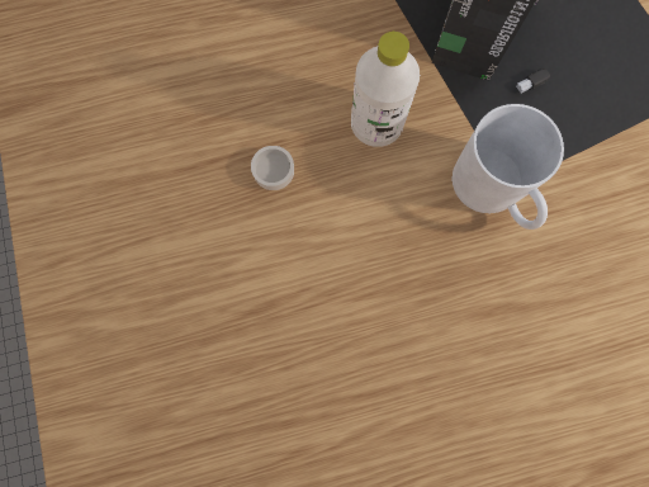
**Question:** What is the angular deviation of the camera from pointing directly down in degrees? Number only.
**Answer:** 12

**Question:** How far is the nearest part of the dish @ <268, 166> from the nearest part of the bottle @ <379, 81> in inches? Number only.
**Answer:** 3.4

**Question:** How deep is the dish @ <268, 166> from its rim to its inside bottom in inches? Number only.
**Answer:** 0.6

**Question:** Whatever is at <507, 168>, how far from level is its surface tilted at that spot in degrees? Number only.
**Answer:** 1

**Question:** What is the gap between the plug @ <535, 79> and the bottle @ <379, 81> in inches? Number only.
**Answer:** 6.0

